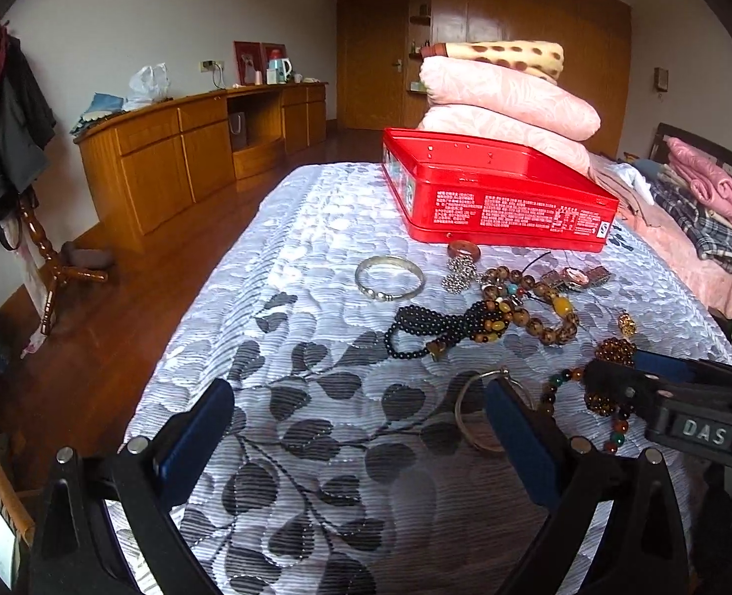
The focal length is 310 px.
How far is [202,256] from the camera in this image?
3.920 feet

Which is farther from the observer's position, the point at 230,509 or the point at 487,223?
the point at 487,223

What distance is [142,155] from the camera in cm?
101.6

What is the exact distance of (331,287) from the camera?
0.212m

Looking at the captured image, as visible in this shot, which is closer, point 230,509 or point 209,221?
point 230,509

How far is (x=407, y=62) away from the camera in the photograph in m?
2.973

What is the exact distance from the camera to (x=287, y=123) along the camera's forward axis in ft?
6.826

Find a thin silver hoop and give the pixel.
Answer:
(477,409)

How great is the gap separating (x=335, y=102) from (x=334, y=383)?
441.0 centimetres

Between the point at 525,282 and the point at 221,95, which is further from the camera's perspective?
the point at 221,95

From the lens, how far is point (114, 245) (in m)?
1.279

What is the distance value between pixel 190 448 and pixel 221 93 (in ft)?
6.334

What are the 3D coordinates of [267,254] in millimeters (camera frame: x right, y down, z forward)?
(-82, -36, 243)

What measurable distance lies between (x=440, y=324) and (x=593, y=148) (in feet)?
12.701

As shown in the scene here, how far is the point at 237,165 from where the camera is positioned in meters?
1.696

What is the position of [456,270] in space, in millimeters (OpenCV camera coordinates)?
(70, -21, 231)

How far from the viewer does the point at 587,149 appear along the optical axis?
2.514m

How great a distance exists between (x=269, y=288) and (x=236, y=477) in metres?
0.132
